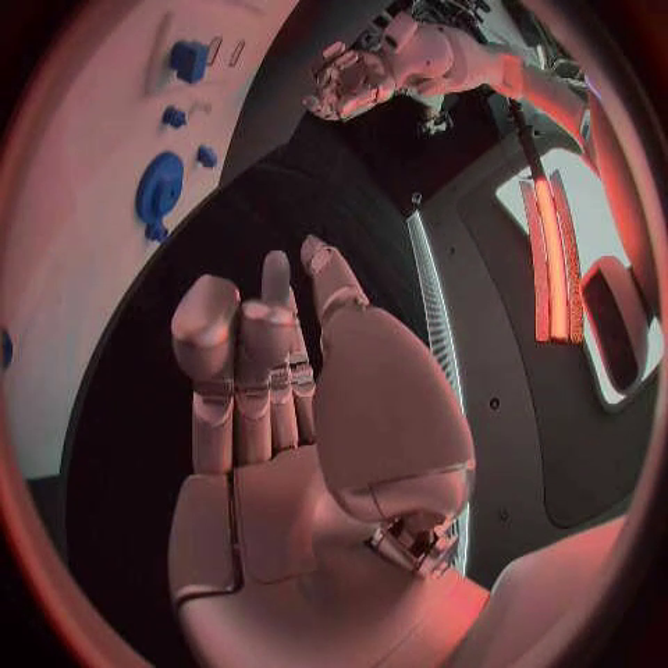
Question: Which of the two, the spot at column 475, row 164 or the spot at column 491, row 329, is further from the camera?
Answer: The spot at column 475, row 164.

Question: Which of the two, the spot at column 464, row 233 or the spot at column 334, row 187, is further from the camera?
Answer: The spot at column 464, row 233.

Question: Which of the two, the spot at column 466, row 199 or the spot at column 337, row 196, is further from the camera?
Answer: The spot at column 466, row 199.

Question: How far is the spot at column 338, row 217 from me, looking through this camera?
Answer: 1.26 m.

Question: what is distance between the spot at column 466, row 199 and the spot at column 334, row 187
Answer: 1.73 m.

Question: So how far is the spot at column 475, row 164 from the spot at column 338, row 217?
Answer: 2.29 m.

